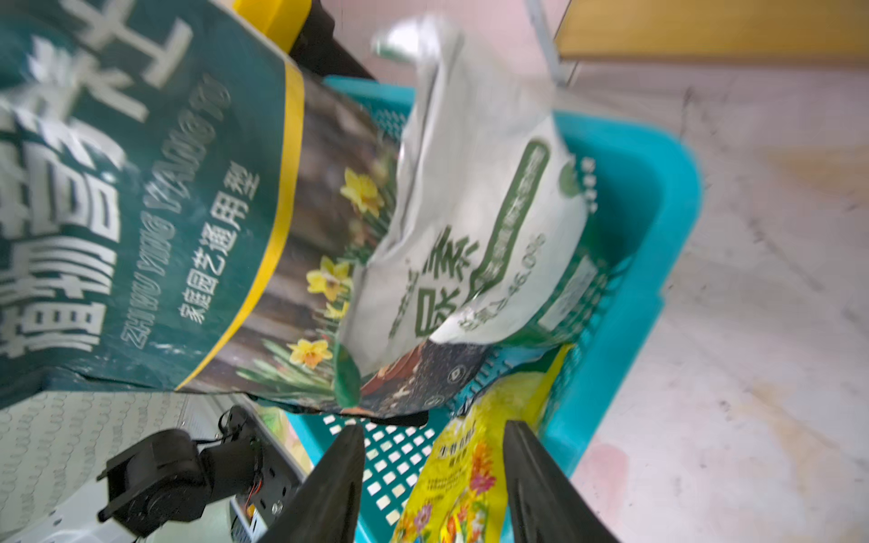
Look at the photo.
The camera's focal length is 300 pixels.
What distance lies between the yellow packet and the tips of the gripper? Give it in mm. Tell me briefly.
The yellow packet is located 57 mm from the end effector's fingertips.
